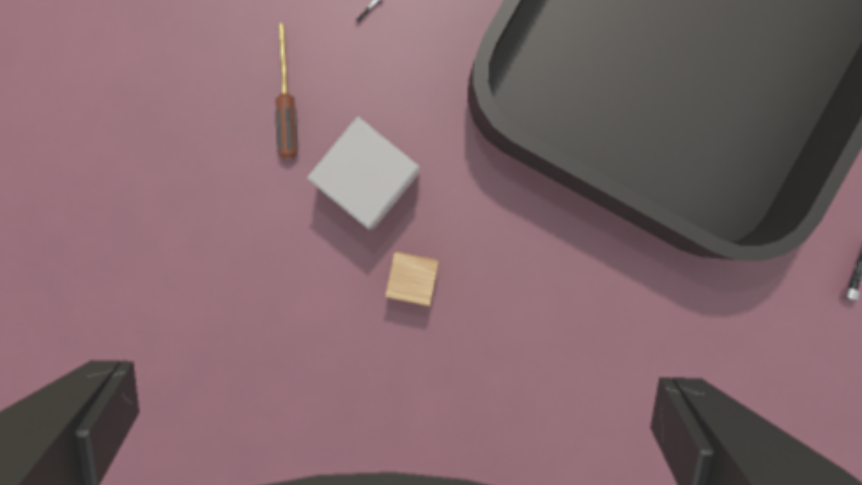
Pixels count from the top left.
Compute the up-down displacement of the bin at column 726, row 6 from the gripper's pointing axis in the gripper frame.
0.032 m up
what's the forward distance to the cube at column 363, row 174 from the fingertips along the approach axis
0.280 m
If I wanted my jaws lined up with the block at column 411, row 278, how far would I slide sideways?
0.005 m right
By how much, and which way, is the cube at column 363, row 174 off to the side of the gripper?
0.022 m left
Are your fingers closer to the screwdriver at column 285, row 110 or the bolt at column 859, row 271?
the screwdriver
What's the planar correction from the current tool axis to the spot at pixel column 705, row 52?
0.182 m right, 0.006 m up
